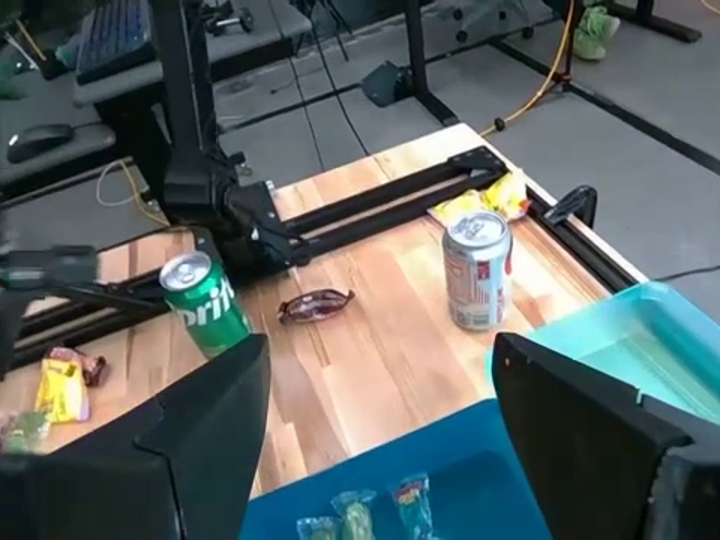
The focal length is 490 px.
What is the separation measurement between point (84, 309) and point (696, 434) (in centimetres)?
70.8

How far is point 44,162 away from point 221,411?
1022 millimetres

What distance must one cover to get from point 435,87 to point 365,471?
266.5 cm

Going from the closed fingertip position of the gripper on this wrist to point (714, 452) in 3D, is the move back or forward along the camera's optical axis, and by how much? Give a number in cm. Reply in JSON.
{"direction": "back", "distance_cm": 5.0}

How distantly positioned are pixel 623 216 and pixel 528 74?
1.22m

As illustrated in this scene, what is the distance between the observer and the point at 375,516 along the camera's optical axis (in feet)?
1.33

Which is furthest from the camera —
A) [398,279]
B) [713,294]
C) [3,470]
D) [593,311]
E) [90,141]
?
[713,294]

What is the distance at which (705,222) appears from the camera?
5.627 ft

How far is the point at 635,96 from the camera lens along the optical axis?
7.703 ft

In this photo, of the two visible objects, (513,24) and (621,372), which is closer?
(621,372)

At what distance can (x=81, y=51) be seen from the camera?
3.041ft

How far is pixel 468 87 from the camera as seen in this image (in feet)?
8.78

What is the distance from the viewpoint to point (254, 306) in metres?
0.61

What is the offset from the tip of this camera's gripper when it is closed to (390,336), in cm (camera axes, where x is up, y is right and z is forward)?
(-5.5, 2.7, 43.1)

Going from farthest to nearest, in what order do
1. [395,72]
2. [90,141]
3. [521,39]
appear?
1. [521,39]
2. [395,72]
3. [90,141]

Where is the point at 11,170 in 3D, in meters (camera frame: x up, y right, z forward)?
(0.187, -0.654, 0.881)

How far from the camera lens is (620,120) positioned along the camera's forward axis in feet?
7.31

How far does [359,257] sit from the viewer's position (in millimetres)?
640

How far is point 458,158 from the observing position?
0.72 m

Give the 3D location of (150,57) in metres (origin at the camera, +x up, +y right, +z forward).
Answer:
(0.398, -0.393, 0.894)

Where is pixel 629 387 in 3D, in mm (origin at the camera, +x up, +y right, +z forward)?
(-18, 42, 77)

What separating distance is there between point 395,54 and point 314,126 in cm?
90.7

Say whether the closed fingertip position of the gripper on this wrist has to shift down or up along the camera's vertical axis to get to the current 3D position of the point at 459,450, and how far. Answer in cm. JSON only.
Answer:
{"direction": "down", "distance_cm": 13.7}

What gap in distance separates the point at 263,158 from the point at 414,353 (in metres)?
2.17

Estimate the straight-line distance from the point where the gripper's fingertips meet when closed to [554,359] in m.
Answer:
0.04

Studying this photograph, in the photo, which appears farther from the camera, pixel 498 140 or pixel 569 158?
pixel 498 140
